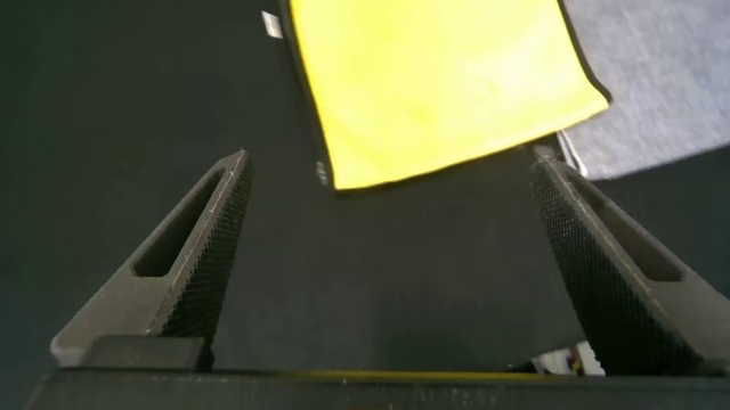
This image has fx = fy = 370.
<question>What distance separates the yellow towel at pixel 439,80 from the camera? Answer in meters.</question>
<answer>0.384 meters</answer>
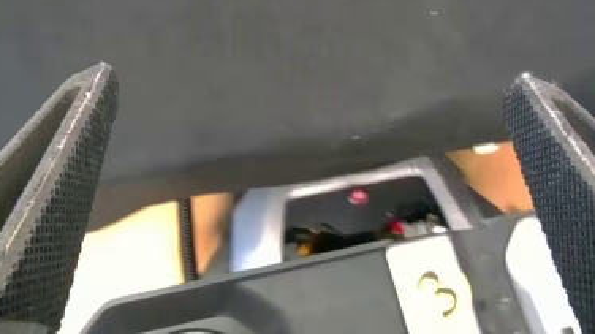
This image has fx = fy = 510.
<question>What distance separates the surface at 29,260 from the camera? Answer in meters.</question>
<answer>0.077 meters</answer>
